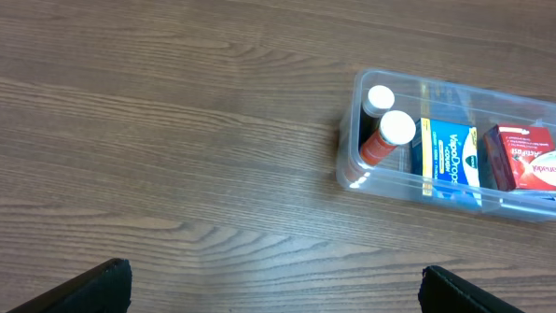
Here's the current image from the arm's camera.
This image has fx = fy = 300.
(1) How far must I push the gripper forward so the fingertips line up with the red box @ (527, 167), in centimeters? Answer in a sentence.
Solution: Moving straight along its axis, the tool tip reaches the level of the red box @ (527, 167) after 26 centimeters.
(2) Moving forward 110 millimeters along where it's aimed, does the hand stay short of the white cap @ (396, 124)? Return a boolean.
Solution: true
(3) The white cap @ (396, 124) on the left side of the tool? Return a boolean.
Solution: false
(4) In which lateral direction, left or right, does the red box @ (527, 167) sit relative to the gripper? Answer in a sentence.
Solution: Relative to the end effector, the red box @ (527, 167) falls on the right.
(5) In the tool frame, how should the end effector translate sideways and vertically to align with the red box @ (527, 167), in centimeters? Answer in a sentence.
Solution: The in-plane displacement from the gripper axis to the red box @ (527, 167) amounts to 31 centimeters to the right and 9 centimeters down.
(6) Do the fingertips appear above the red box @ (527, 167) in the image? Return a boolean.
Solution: False.
